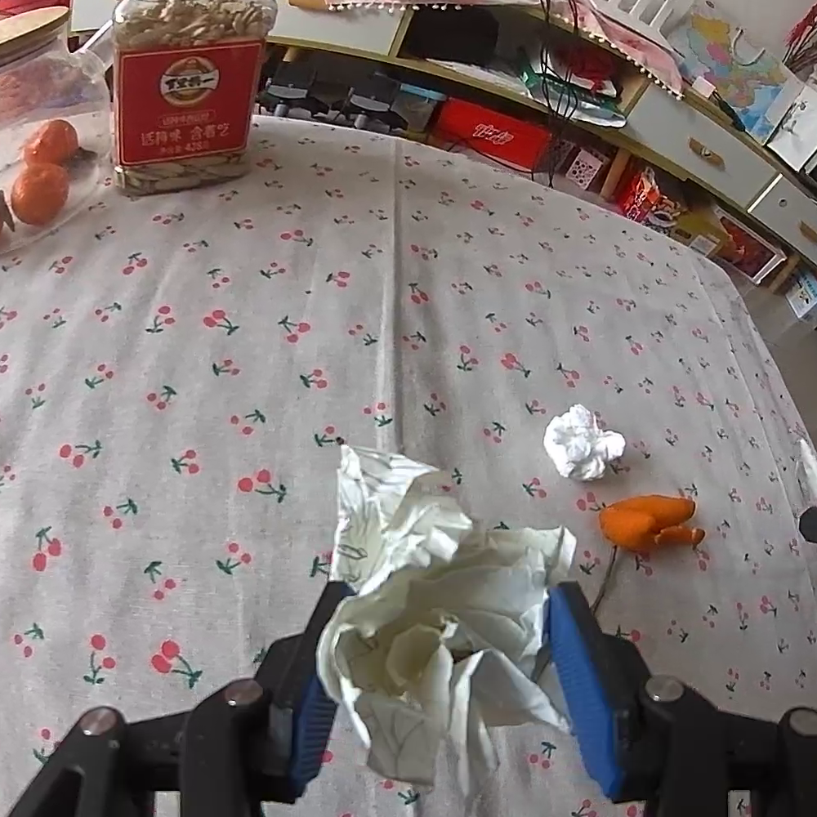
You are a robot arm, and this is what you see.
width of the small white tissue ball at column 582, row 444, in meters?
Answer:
0.036
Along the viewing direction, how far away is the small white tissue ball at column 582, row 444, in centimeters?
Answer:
23.2
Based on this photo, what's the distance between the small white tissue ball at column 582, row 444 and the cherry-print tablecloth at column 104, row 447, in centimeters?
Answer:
21.0
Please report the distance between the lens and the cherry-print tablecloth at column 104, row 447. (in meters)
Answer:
0.164
